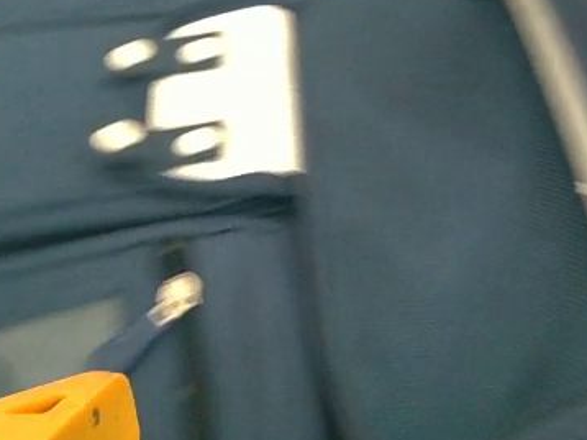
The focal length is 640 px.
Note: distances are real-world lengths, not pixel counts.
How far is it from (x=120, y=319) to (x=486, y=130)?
0.501 feet

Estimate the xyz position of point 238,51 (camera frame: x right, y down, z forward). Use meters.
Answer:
(-0.024, -0.076, 0.288)

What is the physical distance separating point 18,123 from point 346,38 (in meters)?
0.144

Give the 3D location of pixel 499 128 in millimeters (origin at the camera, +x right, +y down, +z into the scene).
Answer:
(79, -35, 238)

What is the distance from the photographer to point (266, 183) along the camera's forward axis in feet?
0.828

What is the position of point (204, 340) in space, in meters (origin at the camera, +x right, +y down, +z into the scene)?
(-0.030, 0.042, 0.234)

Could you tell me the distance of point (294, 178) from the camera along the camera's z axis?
0.250 m

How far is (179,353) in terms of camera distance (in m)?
0.234

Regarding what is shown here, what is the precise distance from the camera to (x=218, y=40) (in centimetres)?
29.3

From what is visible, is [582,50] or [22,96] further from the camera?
[22,96]

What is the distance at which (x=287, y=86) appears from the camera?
0.272 metres

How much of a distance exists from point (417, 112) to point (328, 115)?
36 mm

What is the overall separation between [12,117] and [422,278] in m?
0.186

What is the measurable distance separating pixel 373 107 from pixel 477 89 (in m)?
0.043

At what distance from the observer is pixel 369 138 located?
0.817 ft

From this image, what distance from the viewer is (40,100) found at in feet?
0.942

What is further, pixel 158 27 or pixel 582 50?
pixel 158 27

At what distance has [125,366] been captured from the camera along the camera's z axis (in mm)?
232

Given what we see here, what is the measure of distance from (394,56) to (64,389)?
8.25 inches

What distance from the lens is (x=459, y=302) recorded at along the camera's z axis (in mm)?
216
